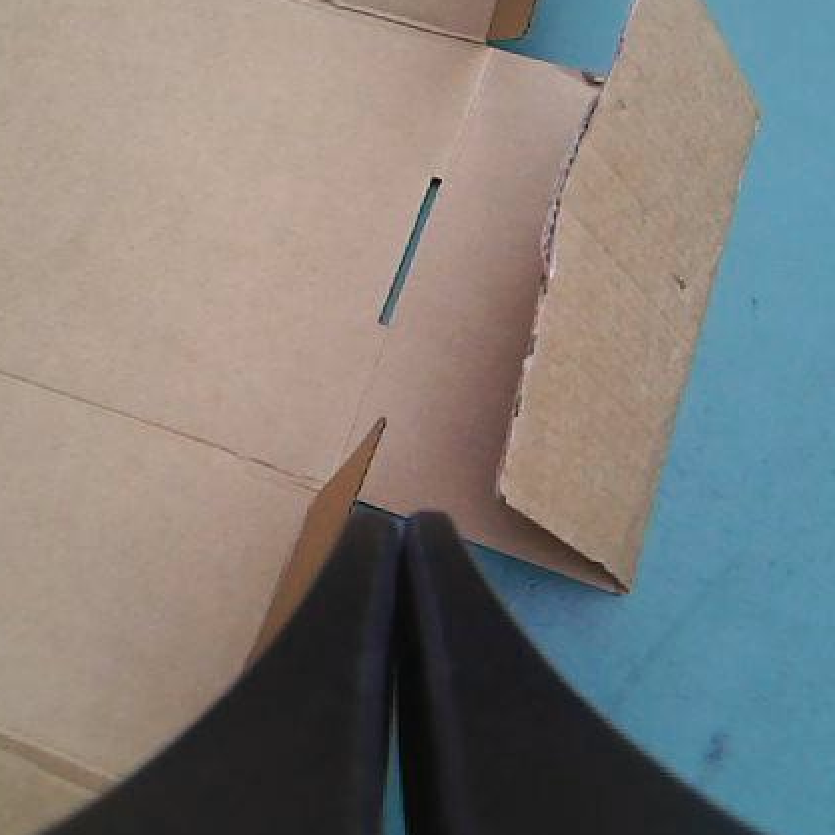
To center on the box at (152,192), the arm must translate left.
Looking down the gripper's axis, the fingertips are behind the box at (152,192) by 258 mm.
